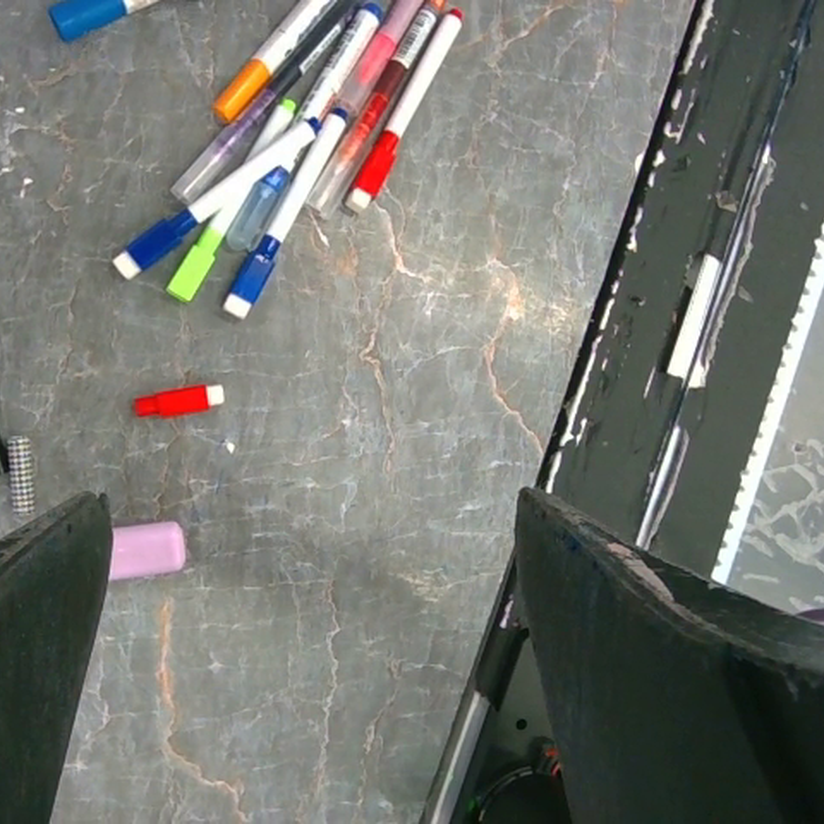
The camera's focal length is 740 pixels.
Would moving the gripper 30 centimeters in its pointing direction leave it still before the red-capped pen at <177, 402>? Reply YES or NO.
NO
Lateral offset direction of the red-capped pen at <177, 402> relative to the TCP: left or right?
left
